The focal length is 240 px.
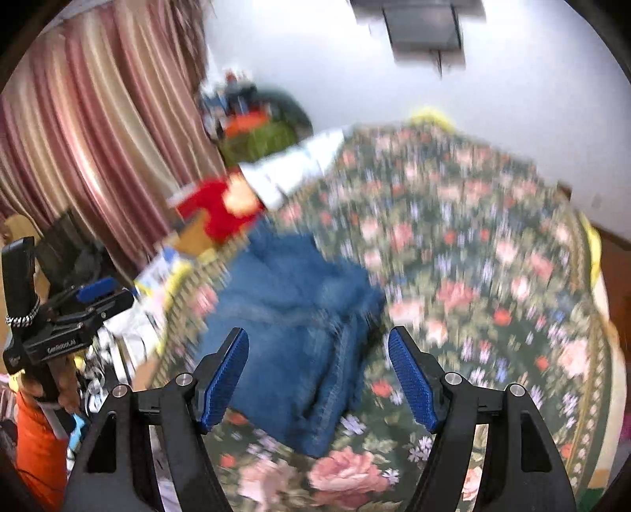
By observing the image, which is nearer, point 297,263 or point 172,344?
point 297,263

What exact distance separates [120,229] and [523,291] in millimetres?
1945

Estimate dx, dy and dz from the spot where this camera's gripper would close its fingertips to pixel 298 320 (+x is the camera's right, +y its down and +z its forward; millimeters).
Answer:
(-22, 22, 122)

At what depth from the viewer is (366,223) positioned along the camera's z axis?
1.558 feet

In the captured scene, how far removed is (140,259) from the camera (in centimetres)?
142.5

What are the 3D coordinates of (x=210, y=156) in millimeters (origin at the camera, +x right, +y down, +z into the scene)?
(-829, -829, 1592)

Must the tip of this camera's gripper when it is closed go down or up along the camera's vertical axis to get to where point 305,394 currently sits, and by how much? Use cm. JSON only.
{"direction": "down", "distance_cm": 7.2}

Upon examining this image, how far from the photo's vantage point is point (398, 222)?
438mm

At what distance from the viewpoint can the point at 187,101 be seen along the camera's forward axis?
133.7cm

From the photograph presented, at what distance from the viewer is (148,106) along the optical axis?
3.750 ft

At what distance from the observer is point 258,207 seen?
0.660 m

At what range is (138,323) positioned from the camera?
64.9cm

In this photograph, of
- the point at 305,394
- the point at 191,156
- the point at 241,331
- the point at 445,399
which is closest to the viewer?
the point at 445,399

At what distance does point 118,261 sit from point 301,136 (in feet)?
5.511

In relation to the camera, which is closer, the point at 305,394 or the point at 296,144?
the point at 305,394

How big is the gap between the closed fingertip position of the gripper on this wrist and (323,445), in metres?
0.122

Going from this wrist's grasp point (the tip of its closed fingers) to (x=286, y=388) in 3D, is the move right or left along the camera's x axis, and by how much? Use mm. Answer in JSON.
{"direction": "left", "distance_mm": 29}

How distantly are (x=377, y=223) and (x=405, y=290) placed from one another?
169mm

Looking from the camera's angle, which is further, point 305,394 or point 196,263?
point 196,263

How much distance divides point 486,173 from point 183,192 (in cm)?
127.2

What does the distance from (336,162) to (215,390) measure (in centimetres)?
70.2

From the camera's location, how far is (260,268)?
0.342 meters

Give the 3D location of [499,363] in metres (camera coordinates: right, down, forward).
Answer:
(0.203, 0.111, 0.200)

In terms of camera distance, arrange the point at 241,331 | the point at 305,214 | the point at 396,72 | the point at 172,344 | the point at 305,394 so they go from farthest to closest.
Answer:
the point at 396,72 → the point at 305,214 → the point at 172,344 → the point at 305,394 → the point at 241,331

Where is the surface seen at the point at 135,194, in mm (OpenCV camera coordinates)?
(-1226, -474, 1239)

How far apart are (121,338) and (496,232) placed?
1078 millimetres

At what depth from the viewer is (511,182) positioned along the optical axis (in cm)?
41.7
